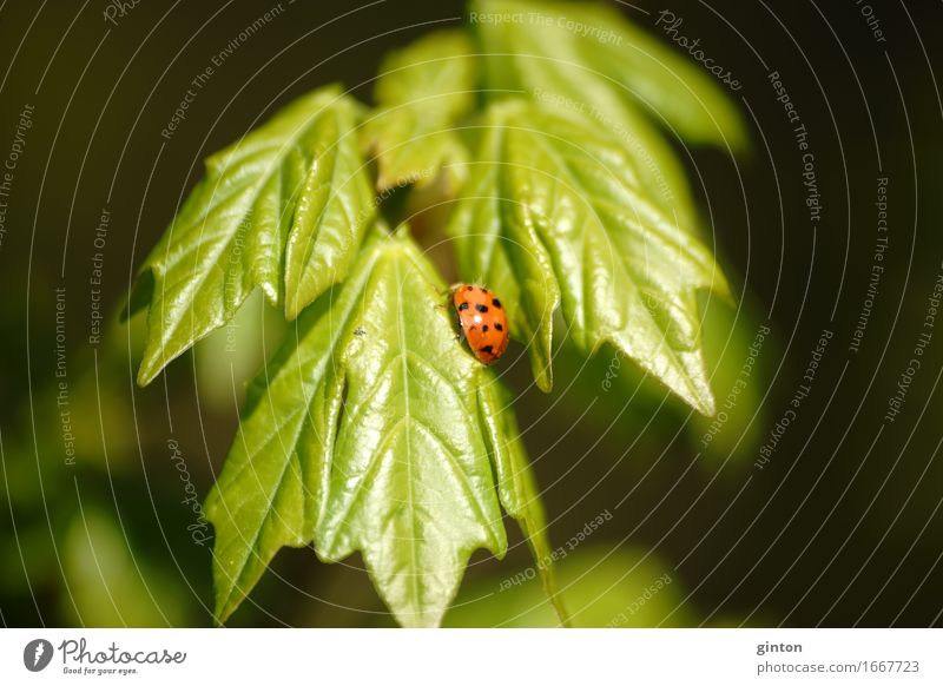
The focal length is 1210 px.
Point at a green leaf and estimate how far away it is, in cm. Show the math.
Position in the image: (369, 443)
Endpoints: (337, 560), (411, 242)
Apparent span = sqrt((411 - 337)^2 + (560 - 242)^2) = 326 px
True span: about 2.4 cm
Depth = focal length * true span / apparent span = 1210 * 2.4 / 326 = 8.9 cm
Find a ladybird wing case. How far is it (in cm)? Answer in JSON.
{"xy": [481, 321], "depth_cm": 9.4}
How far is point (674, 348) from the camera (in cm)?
9.2
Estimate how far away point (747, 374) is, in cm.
12.6
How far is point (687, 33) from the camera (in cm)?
12.8
